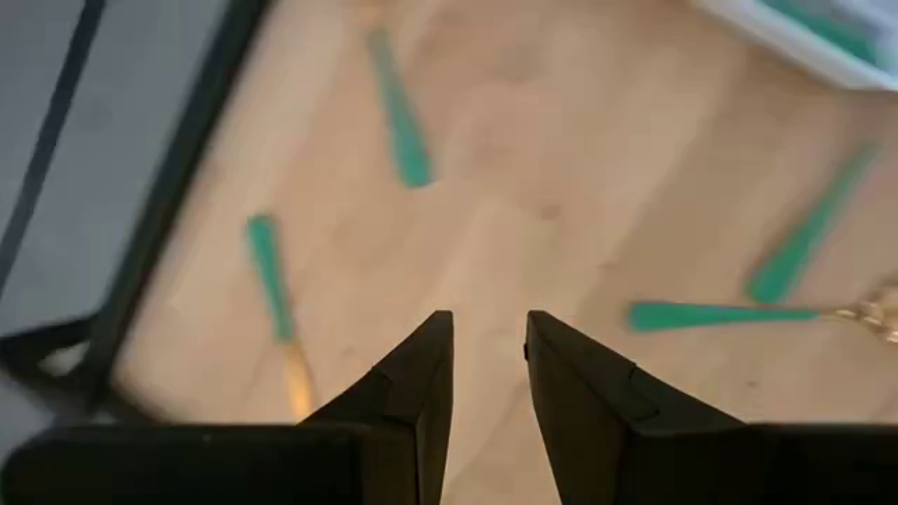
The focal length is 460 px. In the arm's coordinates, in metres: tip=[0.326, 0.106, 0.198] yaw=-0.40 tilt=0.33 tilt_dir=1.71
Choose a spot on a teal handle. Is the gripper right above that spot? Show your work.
Teal handle: at (655, 316)
Where the gripper would land: (520, 264)
Offset right in the image ~ 0.089 m
Offset up in the image ~ -0.033 m
Image right, in the arm's axes = (cos(yaw), sin(yaw)) = (cos(-0.40), sin(-0.40)) = (0.921, -0.389)
Image up, in the arm's axes = (-sin(yaw), cos(yaw)) = (0.389, 0.921)
Move = offset right * image right + offset up * image up = 0.089 * (0.921, -0.389) + (-0.033) * (0.389, 0.921) = (0.069, -0.065) m
New position = tip + move = (0.326, 0.106) + (0.069, -0.065) = (0.395, 0.041) m
Distance to move = sqrt(0.069**2 + (-0.065)**2) = 0.095 m
Lined up (within 0.02 m)? 0.095 >= 0.02, so no
